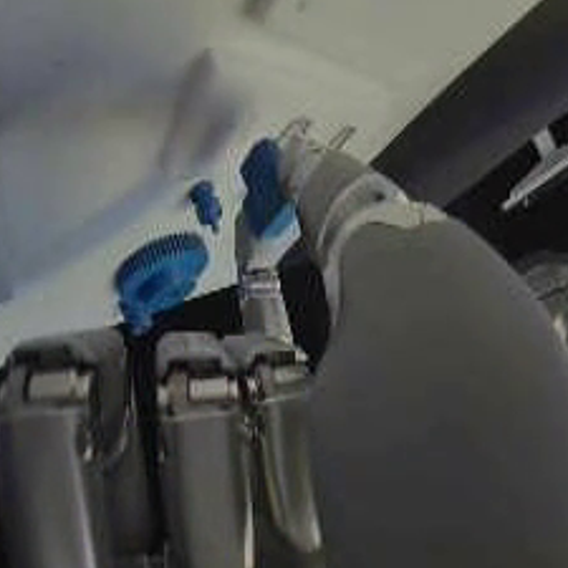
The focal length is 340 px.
Query: Which is further into the scene, the spot at pixel 374,132 or the spot at pixel 76,114?
Result: the spot at pixel 374,132
Query: Verify: the spot at pixel 175,26 has smaller depth from the camera than the spot at pixel 541,46. True or false?
Result: true
Query: Is the spot at pixel 503,54 farther from the camera than the spot at pixel 455,132, or is it the other way around?
Result: the spot at pixel 455,132
Query: Find the depth of the spot at pixel 432,157.
Result: approx. 32.1 centimetres
